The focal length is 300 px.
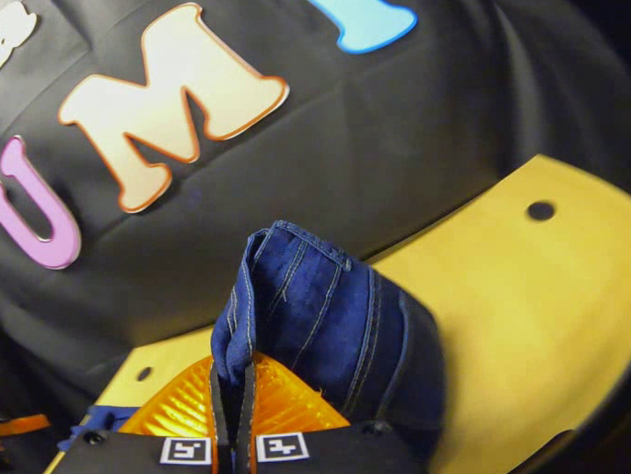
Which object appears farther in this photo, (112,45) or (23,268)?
(23,268)

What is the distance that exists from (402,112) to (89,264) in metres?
0.74

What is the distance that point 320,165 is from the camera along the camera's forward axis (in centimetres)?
49.8

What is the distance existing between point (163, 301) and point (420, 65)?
0.76 m

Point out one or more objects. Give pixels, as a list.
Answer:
- bunched waist (323, 312)

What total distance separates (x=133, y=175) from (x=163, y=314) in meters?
0.36

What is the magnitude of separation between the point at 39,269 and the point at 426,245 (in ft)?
2.92

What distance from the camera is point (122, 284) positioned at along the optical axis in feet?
1.80

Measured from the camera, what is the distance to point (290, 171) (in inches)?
19.56

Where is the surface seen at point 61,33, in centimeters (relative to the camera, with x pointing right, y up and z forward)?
(-51.8, 53.9, 32.4)

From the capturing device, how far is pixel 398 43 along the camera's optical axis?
0.43m

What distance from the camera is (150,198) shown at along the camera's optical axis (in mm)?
489

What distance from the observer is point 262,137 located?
47.1cm

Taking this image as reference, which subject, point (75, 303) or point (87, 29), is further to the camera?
point (75, 303)

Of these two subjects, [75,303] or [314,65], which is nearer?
[314,65]

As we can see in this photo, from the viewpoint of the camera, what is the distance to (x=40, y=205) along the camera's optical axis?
454 millimetres

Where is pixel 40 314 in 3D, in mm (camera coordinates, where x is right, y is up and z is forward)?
(-749, -273, 548)

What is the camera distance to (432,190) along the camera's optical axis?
53.7cm
